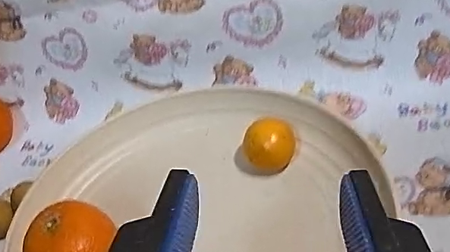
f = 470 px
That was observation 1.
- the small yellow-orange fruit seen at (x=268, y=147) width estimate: 28 mm
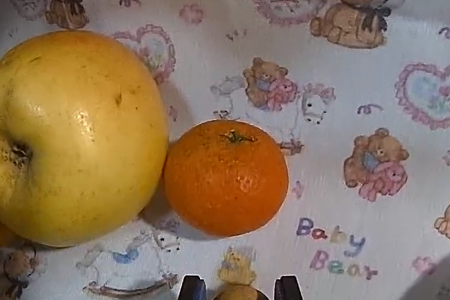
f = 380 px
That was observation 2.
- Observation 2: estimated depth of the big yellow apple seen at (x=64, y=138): 109 mm
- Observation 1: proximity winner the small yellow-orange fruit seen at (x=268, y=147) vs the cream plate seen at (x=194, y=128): the small yellow-orange fruit
